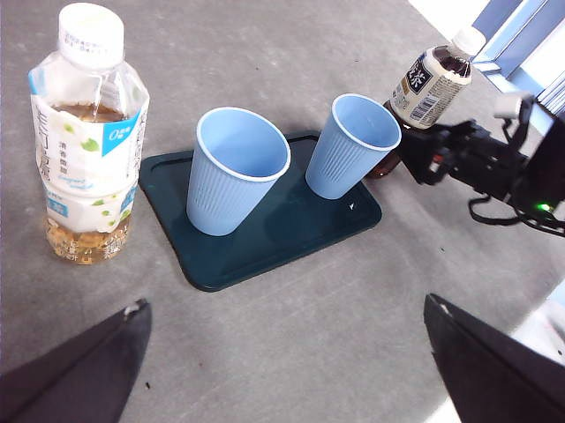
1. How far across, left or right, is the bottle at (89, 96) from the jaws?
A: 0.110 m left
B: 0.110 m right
A: 0.110 m left
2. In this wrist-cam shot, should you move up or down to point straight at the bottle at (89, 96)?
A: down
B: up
B: up
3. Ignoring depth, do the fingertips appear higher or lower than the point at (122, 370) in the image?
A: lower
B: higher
B: higher
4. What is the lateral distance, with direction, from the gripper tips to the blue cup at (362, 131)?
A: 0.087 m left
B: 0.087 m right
B: 0.087 m right
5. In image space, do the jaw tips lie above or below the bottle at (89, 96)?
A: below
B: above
A: below
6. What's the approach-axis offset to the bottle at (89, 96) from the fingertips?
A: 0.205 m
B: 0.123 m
B: 0.123 m
